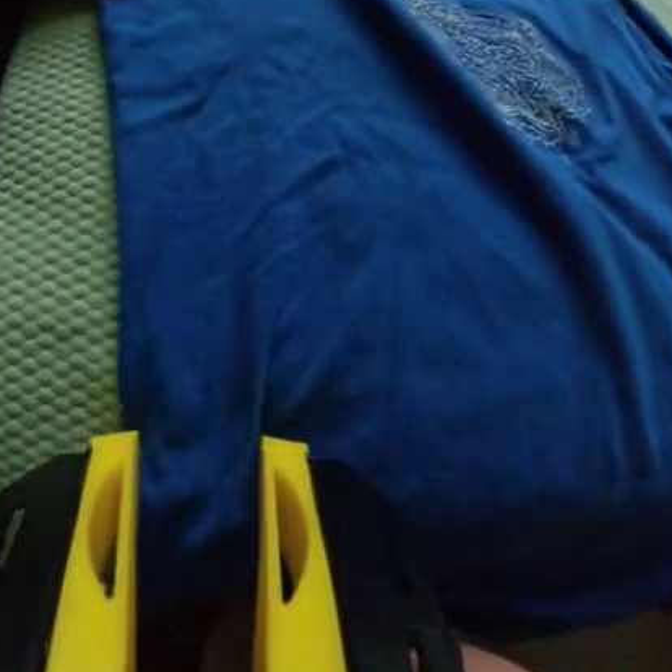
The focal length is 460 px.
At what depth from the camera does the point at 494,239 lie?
208mm

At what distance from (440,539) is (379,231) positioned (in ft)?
0.41

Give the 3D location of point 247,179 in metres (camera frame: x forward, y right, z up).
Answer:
(0.187, -0.033, 0.066)

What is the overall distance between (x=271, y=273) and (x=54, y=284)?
0.09 meters

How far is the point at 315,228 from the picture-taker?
187 mm

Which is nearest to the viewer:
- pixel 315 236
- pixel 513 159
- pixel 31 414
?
pixel 31 414

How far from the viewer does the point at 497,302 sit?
7.82 inches

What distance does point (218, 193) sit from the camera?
0.18 metres

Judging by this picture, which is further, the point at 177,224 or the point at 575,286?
the point at 575,286

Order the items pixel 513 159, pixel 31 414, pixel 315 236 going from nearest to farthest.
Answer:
pixel 31 414, pixel 315 236, pixel 513 159

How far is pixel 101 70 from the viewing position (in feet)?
0.63

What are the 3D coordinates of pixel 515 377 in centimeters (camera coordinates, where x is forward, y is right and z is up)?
(19.1, 7.6, -1.4)

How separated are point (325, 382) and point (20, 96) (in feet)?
0.66

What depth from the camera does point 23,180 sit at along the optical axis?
0.17 meters

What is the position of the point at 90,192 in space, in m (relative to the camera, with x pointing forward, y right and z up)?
(0.176, -0.099, 0.067)

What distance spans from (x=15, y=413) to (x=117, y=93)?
0.15 m

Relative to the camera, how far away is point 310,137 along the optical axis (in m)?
0.20

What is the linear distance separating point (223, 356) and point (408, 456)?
0.08 m

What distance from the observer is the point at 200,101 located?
0.636 feet

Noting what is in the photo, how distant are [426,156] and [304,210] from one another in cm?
6.9

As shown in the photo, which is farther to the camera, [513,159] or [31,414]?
[513,159]

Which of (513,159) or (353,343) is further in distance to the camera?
(513,159)

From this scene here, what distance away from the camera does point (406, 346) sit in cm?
18.1
